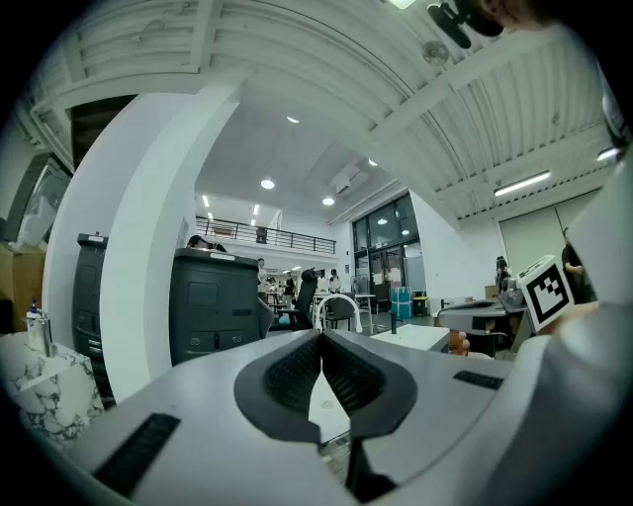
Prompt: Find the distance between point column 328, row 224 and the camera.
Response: 7.56 m

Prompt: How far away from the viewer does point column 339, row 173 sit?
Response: 4.98 m

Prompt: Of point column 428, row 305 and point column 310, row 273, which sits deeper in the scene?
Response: point column 428, row 305

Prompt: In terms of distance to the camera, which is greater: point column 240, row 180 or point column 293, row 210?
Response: point column 293, row 210

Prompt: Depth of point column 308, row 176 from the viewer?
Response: 5.27 m

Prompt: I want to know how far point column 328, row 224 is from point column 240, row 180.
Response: 4.54 m

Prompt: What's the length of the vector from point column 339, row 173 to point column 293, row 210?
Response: 2.79 m

